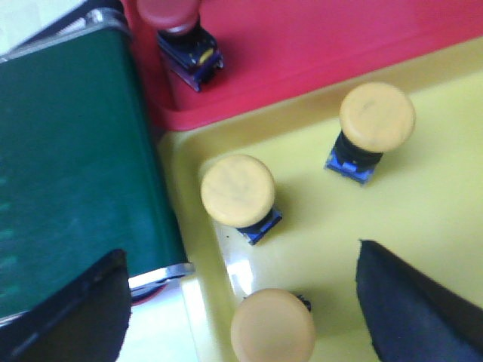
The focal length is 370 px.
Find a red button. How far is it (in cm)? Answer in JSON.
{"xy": [176, 15], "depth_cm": 21.6}
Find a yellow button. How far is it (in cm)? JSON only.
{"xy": [378, 115], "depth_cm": 19.3}
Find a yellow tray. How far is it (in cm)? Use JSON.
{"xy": [419, 207], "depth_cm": 25.0}
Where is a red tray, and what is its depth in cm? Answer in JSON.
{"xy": [285, 48], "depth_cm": 29.0}
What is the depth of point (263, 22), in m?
0.298
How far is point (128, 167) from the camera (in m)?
0.205
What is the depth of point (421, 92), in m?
0.272
